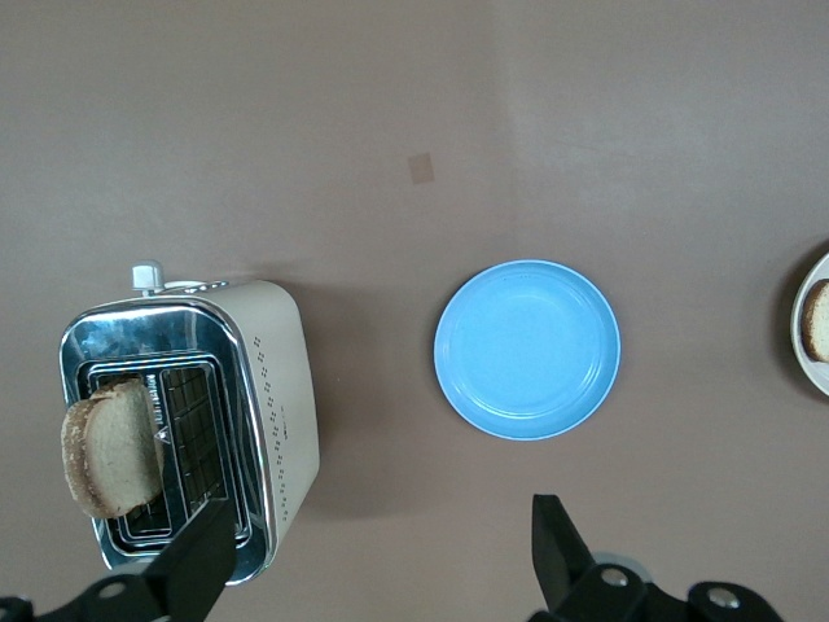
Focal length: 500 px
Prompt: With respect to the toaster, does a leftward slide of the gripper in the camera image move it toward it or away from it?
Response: toward it

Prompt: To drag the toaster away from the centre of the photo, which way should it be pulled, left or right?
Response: left

